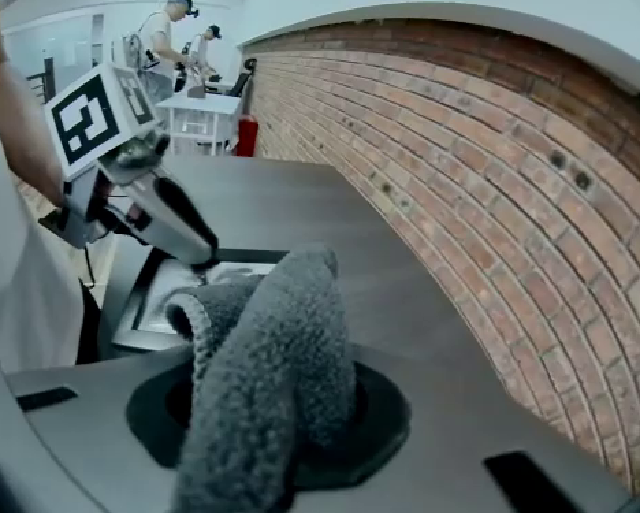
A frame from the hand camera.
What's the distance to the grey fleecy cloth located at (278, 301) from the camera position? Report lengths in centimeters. roughly 7.9 cm
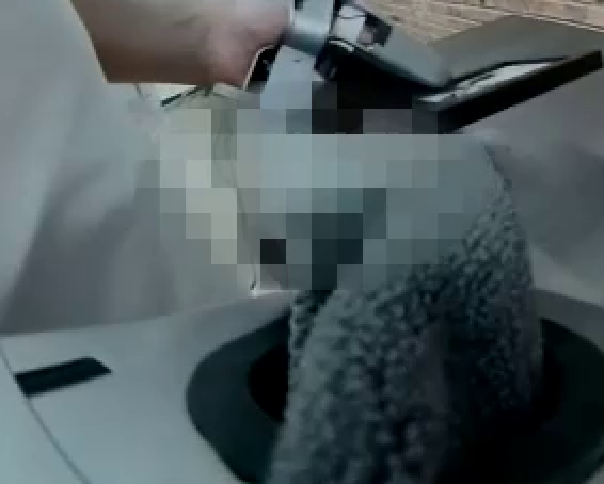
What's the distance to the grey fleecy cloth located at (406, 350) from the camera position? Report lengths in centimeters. roughly 6.3 cm
